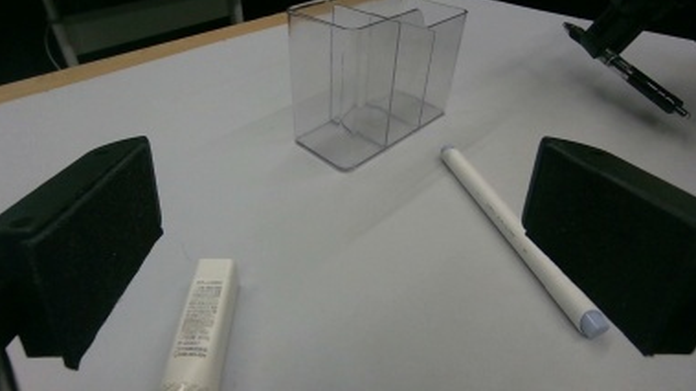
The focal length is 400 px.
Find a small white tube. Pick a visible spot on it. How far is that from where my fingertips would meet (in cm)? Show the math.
Where the fingertips would meet: pixel (331, 153), depth ≈ 10.8 cm
Small white tube: pixel (199, 349), depth ≈ 16.1 cm
Ahead = object depth - fingertip depth = 16.1 - 10.8 = 5.3 cm
Right of the fingertips ≈ -5.1 cm
Down from the fingertips ≈ 7.7 cm
Straight-line distance = sqrt(ahead^2 + right^2 + down^2) = sqrt(5.3^2 + (-5.1)^2 + 7.7^2) = 10.6 cm
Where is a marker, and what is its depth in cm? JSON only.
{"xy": [588, 320], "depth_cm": 18.1}
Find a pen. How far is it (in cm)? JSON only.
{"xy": [656, 92], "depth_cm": 31.6}
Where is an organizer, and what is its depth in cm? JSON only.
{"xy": [375, 37], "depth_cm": 23.3}
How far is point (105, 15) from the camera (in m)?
1.56
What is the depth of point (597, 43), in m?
0.35
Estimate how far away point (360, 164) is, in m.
0.29
